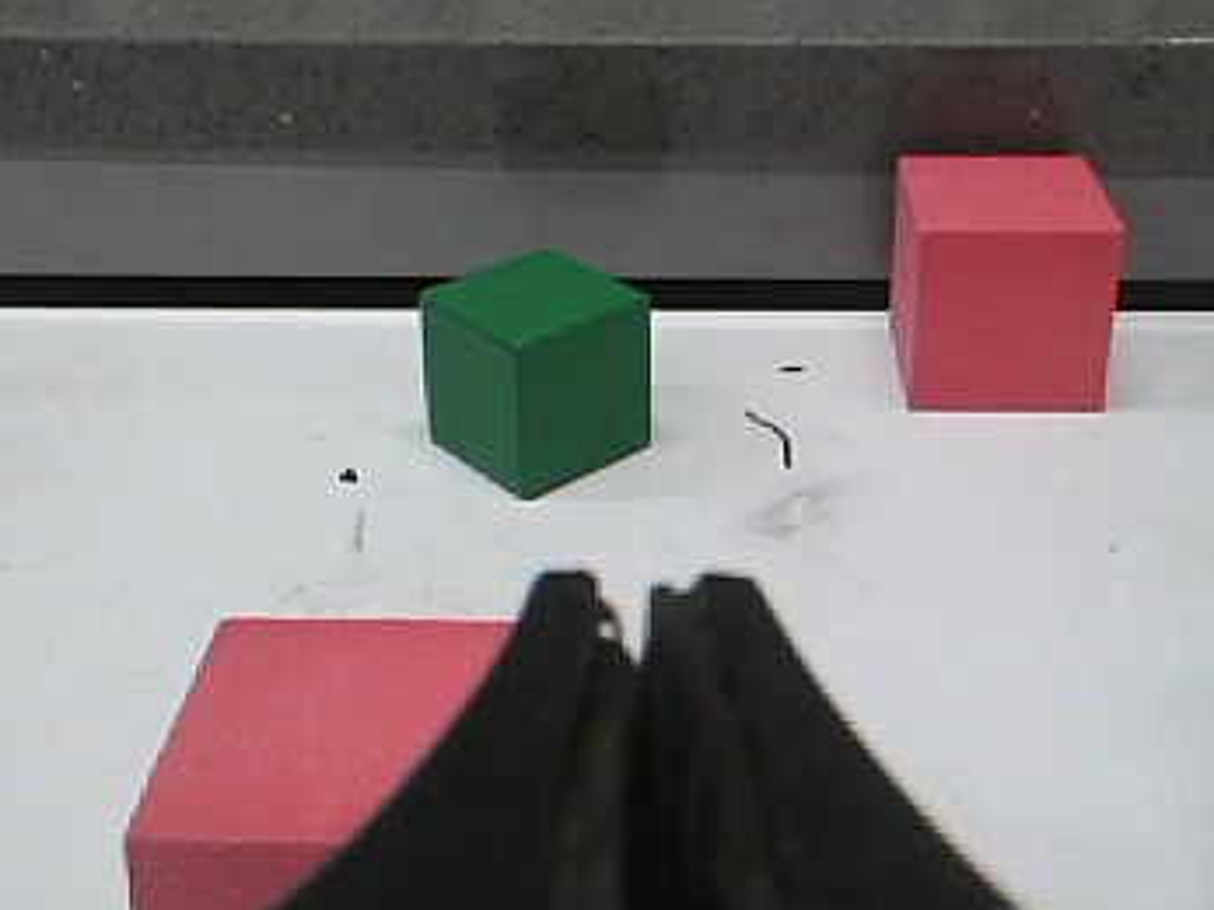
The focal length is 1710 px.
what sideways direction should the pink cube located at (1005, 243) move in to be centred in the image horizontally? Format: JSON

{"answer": "left"}

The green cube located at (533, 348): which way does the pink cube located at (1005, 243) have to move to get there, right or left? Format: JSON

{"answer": "left"}

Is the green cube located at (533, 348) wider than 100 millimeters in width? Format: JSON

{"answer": false}

